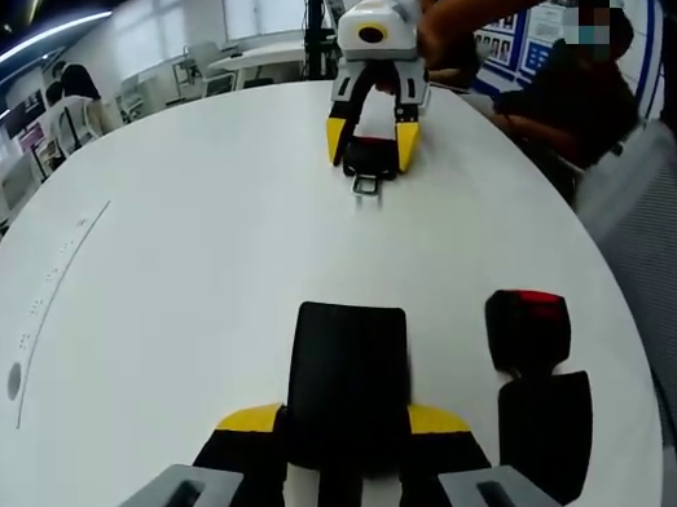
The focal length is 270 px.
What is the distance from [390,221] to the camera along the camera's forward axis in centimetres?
20.5

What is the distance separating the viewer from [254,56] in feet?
4.554

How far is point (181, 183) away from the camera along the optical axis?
0.260 meters

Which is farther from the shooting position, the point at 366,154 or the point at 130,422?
the point at 366,154

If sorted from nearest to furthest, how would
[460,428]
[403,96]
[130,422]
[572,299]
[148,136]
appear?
[460,428], [130,422], [572,299], [403,96], [148,136]

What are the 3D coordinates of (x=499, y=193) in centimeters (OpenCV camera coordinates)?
(16.0, -6.3, 23.6)

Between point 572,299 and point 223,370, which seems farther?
point 572,299

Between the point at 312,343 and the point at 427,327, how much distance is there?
0.246 ft

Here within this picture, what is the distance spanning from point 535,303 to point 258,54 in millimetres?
1938

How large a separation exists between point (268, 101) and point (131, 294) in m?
0.415

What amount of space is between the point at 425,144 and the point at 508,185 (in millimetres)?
109

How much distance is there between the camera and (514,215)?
215 mm

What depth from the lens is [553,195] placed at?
0.245 m

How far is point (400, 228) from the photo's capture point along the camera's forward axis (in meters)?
0.200

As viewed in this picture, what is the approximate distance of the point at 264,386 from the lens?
0.126m

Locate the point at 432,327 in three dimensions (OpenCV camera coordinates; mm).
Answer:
(54, 42, 146)

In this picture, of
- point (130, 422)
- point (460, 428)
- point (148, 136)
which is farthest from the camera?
point (148, 136)

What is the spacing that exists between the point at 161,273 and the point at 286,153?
0.181 m

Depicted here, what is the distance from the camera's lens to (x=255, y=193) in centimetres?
23.4

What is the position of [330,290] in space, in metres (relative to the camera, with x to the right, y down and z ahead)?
(-0.005, 0.022, 0.165)

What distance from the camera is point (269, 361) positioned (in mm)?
135

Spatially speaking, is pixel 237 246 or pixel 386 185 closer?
pixel 237 246

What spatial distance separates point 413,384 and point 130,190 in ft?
1.197
